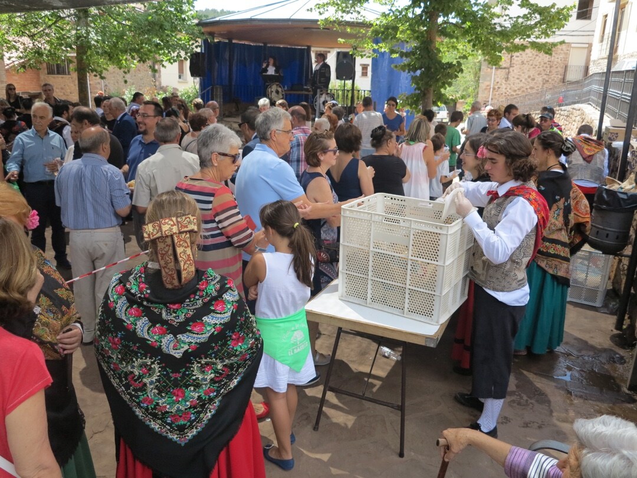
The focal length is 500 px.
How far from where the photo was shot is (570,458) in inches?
62.9

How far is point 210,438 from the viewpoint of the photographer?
2.00m

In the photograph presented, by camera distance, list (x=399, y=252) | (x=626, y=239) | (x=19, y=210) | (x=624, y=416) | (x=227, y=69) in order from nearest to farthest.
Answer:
(x=19, y=210) < (x=399, y=252) < (x=624, y=416) < (x=626, y=239) < (x=227, y=69)

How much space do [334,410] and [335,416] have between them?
77mm

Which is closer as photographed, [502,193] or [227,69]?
[502,193]

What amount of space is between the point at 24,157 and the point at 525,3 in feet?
25.9

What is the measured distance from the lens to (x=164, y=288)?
184 centimetres

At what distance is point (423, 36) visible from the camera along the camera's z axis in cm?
775

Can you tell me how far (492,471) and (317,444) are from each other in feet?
3.45

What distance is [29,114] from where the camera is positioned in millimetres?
8125

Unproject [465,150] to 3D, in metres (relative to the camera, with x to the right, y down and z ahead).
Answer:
(1.25, -0.75, 4.29)

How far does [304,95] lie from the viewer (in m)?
19.7

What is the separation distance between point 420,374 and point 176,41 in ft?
32.6

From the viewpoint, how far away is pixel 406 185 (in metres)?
5.96

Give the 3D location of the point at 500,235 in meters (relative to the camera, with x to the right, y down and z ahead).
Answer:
(0.99, -0.02, 2.73)

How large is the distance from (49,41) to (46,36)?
37cm

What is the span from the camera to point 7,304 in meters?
1.51

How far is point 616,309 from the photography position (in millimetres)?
5297

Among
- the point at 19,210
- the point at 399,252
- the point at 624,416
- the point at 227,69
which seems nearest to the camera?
the point at 19,210

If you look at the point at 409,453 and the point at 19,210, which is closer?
the point at 19,210

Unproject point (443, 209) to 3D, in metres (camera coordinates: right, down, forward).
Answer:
(0.75, -0.18, 2.99)

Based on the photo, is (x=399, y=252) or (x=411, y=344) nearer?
(x=399, y=252)

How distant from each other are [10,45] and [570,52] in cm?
3455
